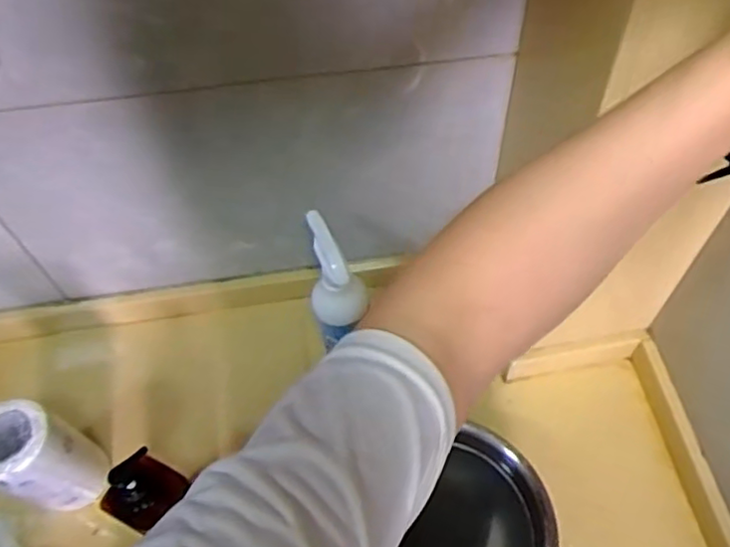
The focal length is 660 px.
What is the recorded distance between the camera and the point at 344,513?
0.872 ft

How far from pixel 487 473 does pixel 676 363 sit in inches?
10.14

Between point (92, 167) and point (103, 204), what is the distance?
5.8cm

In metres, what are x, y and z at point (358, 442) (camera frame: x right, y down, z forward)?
(-0.003, 0.071, 0.279)

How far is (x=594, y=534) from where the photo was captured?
77.7 centimetres

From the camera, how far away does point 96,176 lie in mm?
762

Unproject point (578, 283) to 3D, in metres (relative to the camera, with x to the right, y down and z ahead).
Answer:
(0.105, 0.005, 0.319)

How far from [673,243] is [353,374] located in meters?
0.638

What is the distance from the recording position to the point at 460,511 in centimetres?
72.0

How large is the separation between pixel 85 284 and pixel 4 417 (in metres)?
0.233

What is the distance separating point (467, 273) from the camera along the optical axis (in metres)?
0.311

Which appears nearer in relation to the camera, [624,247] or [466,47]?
[624,247]

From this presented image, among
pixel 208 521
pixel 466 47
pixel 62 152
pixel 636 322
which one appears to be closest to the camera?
pixel 208 521

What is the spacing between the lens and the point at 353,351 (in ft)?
0.994

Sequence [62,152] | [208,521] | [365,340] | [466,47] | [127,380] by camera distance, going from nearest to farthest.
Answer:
1. [208,521]
2. [365,340]
3. [466,47]
4. [62,152]
5. [127,380]

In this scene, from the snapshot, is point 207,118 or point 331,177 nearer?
point 207,118

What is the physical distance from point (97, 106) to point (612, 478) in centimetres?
73.1

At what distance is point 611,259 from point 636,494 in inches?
23.01

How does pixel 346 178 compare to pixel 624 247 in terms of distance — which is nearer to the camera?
pixel 624 247

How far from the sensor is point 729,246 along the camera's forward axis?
624 millimetres

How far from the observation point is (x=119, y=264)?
864 millimetres

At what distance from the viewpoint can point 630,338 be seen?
2.748ft

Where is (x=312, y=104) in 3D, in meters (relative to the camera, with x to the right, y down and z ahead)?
(-0.061, -0.198, 0.777)
